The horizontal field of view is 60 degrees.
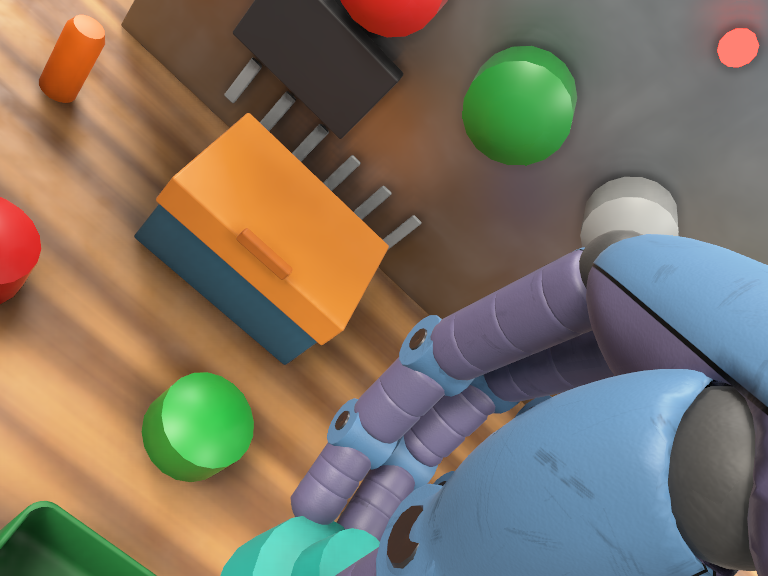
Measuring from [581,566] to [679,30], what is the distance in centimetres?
42.4

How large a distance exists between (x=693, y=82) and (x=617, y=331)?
39.7 centimetres

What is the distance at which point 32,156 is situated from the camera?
43.8cm

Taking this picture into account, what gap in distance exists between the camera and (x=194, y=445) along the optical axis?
0.379m

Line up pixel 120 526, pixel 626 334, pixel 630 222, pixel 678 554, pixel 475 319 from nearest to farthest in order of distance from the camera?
pixel 678 554 < pixel 626 334 < pixel 475 319 < pixel 120 526 < pixel 630 222

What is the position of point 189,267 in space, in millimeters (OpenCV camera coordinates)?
(-134, -14, 459)

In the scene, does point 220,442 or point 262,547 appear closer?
point 262,547

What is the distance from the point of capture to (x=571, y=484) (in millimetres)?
87

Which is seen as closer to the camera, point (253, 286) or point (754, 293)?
point (754, 293)

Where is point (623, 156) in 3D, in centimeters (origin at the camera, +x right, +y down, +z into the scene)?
(17.4, -9.5, 48.4)

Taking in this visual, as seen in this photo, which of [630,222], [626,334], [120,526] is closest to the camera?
[626,334]

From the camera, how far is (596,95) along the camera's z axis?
46.5 centimetres

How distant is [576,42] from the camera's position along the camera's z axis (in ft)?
1.469

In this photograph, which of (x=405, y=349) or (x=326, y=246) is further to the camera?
(x=326, y=246)

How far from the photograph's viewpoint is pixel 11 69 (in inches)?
18.08

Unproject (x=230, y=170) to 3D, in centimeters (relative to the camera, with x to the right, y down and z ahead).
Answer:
(-10.3, -7.9, 44.7)

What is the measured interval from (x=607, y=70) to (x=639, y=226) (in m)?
0.108

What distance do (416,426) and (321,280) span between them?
0.894ft

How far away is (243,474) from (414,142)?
0.918ft

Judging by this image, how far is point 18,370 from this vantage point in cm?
36.9

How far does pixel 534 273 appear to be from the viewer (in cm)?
14.8

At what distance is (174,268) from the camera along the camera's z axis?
0.464 m

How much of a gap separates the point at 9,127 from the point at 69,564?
0.912 feet
